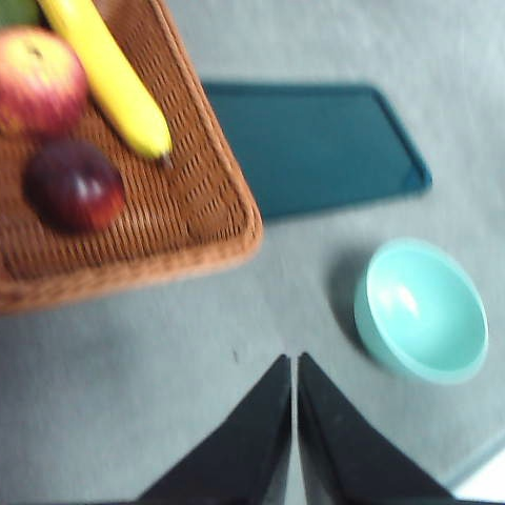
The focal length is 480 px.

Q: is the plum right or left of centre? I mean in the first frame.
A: left
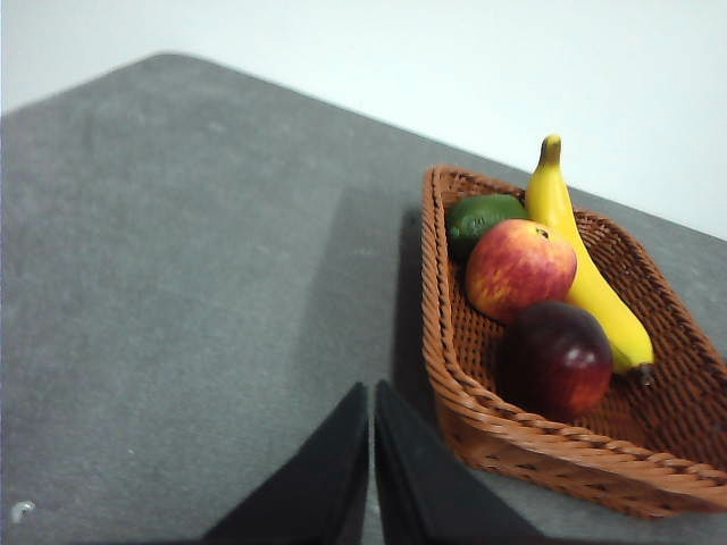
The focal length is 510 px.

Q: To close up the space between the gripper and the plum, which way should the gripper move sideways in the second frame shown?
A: right
